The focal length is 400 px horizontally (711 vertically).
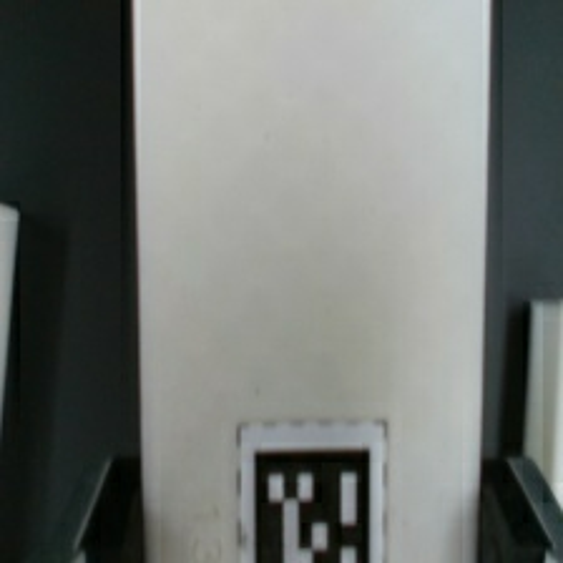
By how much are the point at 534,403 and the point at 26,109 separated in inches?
13.98

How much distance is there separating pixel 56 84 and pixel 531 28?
32.4 cm

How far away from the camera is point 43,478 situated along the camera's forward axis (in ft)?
0.856

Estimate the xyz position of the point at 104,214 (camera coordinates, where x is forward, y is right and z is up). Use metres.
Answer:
(0.265, -0.121, 0.023)

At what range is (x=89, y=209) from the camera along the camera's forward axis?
265 millimetres

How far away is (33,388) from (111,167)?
9.6cm

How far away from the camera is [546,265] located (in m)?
0.273

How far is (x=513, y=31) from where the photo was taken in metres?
0.275

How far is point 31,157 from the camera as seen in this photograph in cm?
26.3

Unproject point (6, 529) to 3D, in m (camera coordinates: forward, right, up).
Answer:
(0.260, -0.183, -0.093)

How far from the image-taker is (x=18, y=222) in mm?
262

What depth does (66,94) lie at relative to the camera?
265mm

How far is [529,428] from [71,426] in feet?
0.999

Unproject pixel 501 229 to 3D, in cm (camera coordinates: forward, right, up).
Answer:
(27.3, 14.8, 1.8)

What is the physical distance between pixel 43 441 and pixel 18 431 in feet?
0.055

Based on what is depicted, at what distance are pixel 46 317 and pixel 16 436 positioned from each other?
48 millimetres

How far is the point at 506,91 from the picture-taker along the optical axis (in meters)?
0.274

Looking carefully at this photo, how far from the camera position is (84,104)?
0.265m
